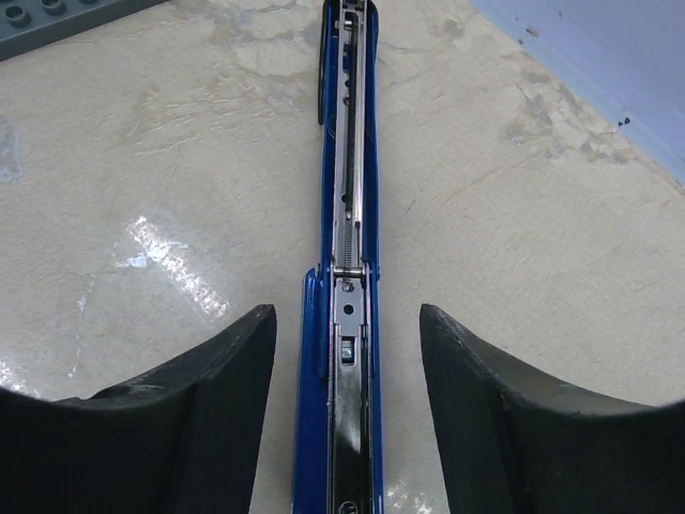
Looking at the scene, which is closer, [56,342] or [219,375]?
[219,375]

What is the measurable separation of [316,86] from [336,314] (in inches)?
4.98

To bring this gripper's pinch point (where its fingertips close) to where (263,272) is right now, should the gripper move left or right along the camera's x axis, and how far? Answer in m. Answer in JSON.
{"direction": "left", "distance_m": 0.037}

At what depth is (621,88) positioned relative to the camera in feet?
0.820

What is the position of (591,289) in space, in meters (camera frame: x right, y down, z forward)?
(0.121, 0.013, 0.210)

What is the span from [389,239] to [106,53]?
0.543 feet

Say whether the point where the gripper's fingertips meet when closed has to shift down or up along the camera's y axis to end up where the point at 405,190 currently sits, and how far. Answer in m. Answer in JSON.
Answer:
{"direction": "up", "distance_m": 0.054}

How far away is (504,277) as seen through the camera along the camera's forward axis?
204mm

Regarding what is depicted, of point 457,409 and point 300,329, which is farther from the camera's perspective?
point 300,329

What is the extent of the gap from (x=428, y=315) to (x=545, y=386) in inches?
2.30

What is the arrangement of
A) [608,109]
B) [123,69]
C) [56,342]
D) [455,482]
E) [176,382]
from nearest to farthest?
[176,382] < [455,482] < [56,342] < [123,69] < [608,109]

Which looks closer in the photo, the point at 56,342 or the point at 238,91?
the point at 56,342

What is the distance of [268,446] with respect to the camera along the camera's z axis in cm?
16.8

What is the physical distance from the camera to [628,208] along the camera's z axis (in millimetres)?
227

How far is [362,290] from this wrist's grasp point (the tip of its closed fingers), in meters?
0.015

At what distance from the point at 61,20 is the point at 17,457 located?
0.231 metres

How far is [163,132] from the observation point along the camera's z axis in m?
0.197

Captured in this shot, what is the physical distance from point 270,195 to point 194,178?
3.5 cm

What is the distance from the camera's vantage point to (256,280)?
0.608ft

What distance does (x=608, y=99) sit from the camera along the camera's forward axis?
24.9 centimetres

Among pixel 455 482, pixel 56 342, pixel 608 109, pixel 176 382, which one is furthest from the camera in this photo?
pixel 608 109

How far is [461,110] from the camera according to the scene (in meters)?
0.227

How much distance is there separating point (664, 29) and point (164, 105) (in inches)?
10.42

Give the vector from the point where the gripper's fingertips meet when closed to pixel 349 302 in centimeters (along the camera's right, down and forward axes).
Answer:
(0.1, -0.3, 1.0)

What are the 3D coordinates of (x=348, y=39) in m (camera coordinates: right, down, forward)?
(-0.001, -0.104, 0.194)

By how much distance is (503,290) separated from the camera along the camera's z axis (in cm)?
20.2

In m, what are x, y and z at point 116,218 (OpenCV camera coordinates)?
(-0.103, -0.019, 0.183)
